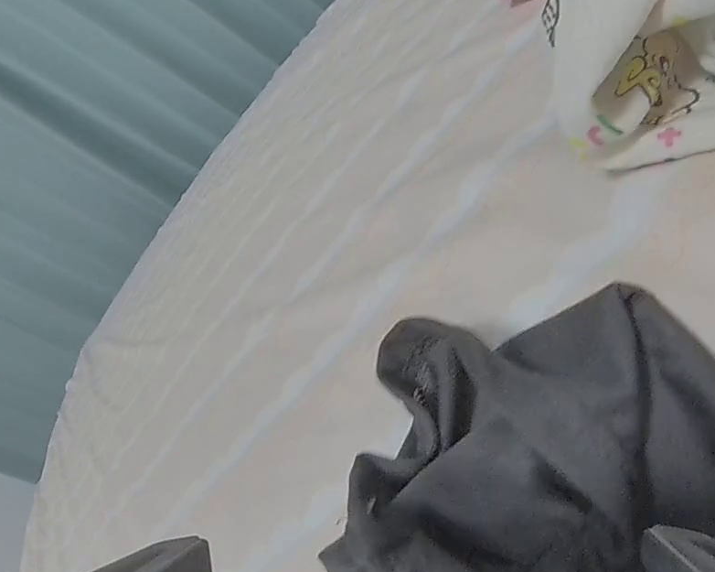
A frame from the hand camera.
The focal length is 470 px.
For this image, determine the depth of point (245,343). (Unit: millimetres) 334
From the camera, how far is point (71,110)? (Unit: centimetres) 118.1
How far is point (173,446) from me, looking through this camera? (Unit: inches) 14.0
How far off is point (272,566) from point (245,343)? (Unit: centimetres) 16.7
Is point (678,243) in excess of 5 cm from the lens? Yes.
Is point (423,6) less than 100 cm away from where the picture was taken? Yes.
